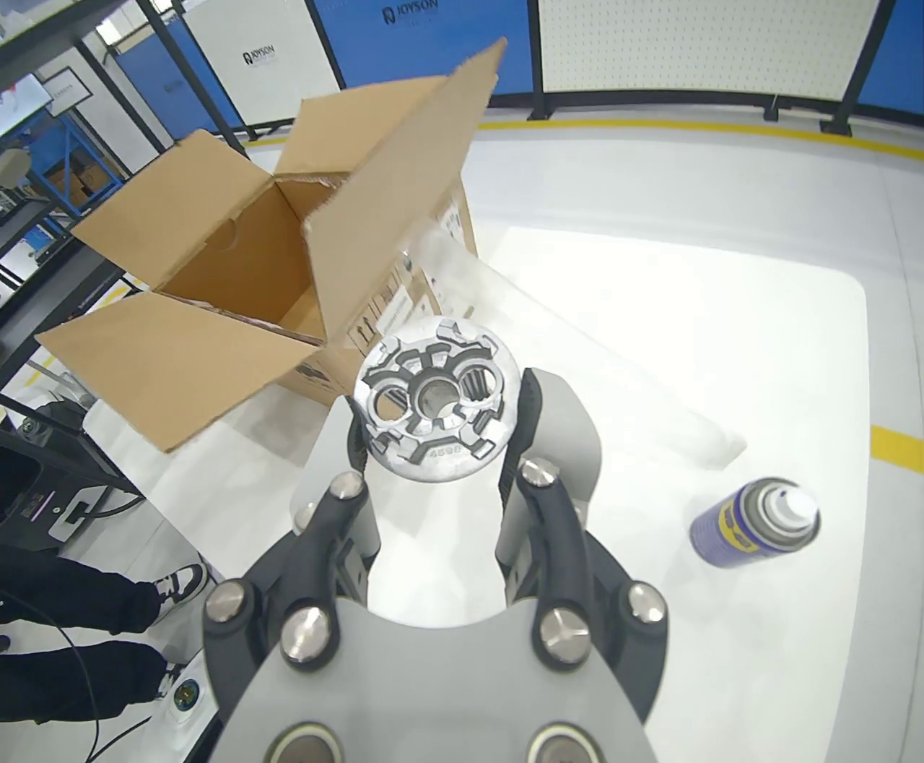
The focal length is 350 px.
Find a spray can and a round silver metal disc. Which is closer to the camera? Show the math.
Spray can: pixel (771, 517), depth ~ 19.0 cm
Round silver metal disc: pixel (437, 390), depth ~ 10.6 cm
Comparison: 10.6 < 19.0
Closer: round silver metal disc
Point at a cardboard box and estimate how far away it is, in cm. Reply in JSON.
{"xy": [232, 282], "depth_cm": 47.1}
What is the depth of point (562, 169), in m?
1.71
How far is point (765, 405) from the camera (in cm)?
31.3
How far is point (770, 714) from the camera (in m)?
0.21
